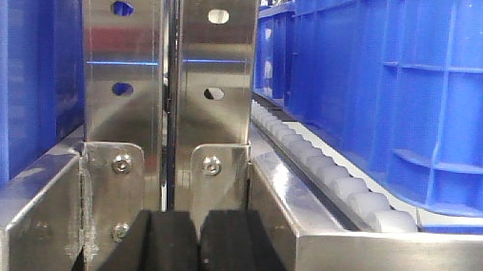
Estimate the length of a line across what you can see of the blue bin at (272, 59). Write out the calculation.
Actual size ≈ 14.8 cm
Edge pixels: (270, 97), (277, 7)
Size in the image = sqrt((277 - 270)^2 + (97 - 7)^2) = 90 px
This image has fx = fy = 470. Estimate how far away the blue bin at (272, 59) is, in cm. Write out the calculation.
Depth = focal length * actual size / size in the image = 470 * 14.8 / 90 = 77.3 cm
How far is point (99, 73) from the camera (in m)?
0.257
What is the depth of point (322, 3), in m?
0.478
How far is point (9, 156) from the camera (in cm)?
25.4
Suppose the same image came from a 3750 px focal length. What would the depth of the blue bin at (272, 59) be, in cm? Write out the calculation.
Depth = focal length * actual size / size in the image = 3750 * 14.8 / 90 = 616.7 cm
